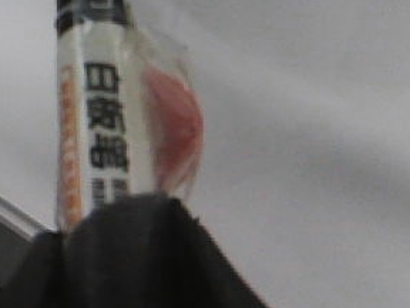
Judging from the image, how far is the marker at (91,66) from the spot at (13,97)?
(A) 0.089 meters
(B) 0.136 meters
(B)
Hey, which is nearer the camera, the spot at (328,283) or the marker at (91,66)?
(A) the spot at (328,283)
(B) the marker at (91,66)
(B)
Measure how far the spot at (390,163) and the spot at (301,173) are from each other.
(A) 0.027 meters
(B) 0.013 meters
(A)
Looking at this photo, is the spot at (301,173) or the spot at (83,163) farther from where the picture was taken?
(A) the spot at (301,173)
(B) the spot at (83,163)
(A)
Estimate the camera's range to the spot at (390,163).
(A) 0.190 meters
(B) 0.104 meters
(A)
If you measured straight from the spot at (83,163) to the spot at (328,283) with a ruler, what would you get?
(A) 0.142 meters
(B) 0.066 meters
(A)
